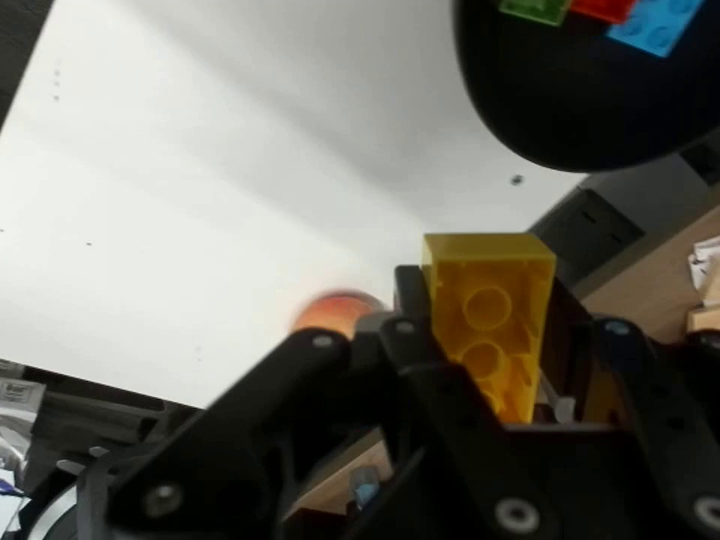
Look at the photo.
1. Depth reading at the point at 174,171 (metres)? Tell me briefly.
Estimated at 0.299 m.
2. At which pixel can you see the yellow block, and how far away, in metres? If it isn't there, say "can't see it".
491,331, 0.142 m
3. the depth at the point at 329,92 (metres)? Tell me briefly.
0.281 m, roughly.
